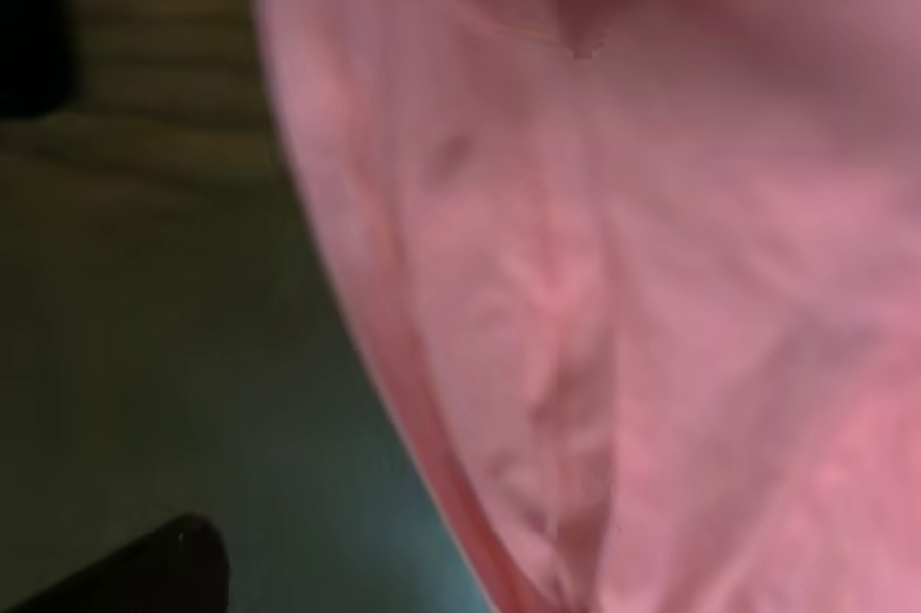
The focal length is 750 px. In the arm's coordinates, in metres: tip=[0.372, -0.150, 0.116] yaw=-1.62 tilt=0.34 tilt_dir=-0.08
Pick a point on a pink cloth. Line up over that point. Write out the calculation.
Pink cloth: at (789, 156)
Where the gripper would land: (556, 353)
Error right in the picture ~ 0.065 m
Error up in the picture ~ 0.057 m
Picture right, in the arm's axes = (cos(yaw), sin(yaw)) = (cos(-1.62), sin(-1.62)) = (-0.049, -0.999)
Picture up, in the arm's axes = (-sin(yaw), cos(yaw)) = (0.999, -0.049)
Move = error right * picture right + error up * picture up = 0.065 * (-0.049, -0.999) + 0.057 * (0.999, -0.049) = (0.054, -0.068) m
Goal = tip + move = (0.372, -0.150) + (0.054, -0.068) = (0.426, -0.218) m
Distance to move = sqrt(0.054**2 + (-0.068)**2) = 0.087 m
Lined up already (within 0.02 m)? 0.087 >= 0.02, so no
